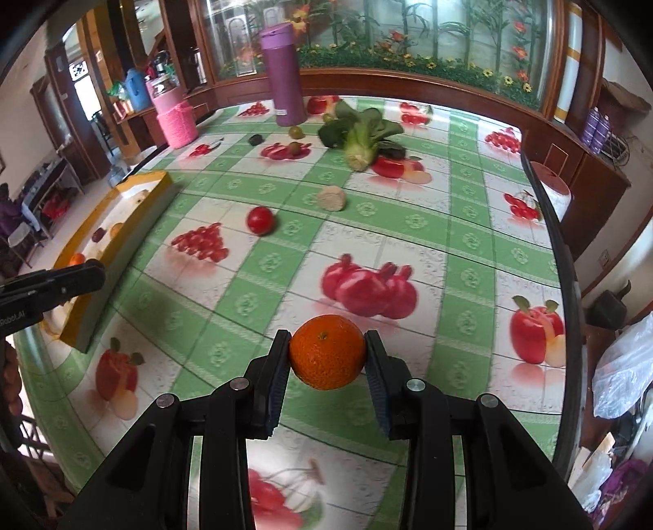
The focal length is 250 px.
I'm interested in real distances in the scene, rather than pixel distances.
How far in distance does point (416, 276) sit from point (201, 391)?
0.218 metres

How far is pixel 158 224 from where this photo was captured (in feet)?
0.988

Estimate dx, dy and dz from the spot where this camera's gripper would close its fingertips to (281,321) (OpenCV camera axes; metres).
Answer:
(-0.037, 0.005, 0.080)

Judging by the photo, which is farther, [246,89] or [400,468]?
[246,89]

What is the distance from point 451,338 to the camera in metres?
0.186

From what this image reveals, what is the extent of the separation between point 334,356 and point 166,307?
0.210m

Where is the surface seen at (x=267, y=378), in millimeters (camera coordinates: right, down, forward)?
(-20, 38, 83)

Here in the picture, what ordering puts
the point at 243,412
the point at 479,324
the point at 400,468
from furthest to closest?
the point at 479,324
the point at 400,468
the point at 243,412

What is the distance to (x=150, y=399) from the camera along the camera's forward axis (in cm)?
16.7

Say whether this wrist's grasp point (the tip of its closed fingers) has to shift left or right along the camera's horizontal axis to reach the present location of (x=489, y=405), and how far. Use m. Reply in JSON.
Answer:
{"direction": "right", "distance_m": 0.054}

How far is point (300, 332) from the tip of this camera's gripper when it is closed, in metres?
0.024

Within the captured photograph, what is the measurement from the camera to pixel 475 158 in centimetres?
34.1

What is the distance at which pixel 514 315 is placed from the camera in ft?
0.616

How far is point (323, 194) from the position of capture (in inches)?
10.31

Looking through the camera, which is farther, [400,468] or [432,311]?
[432,311]

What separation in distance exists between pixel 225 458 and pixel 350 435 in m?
0.133

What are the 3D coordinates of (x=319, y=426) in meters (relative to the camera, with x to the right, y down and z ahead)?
(-0.004, 0.112, 0.157)

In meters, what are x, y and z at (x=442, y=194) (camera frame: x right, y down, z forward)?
(0.153, -0.100, 0.288)

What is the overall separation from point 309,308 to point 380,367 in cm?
12.9

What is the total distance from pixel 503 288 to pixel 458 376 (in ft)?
0.350

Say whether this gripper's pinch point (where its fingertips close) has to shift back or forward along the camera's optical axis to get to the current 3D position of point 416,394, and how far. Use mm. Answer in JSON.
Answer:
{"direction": "back", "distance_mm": 58}

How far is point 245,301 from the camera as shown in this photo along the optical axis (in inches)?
8.74

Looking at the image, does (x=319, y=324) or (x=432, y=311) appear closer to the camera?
(x=319, y=324)

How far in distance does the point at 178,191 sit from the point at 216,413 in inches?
15.30

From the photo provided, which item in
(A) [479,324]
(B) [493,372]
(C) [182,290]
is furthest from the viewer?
(C) [182,290]

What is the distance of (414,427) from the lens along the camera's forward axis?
0.212 ft

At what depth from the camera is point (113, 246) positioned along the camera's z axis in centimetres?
22.9
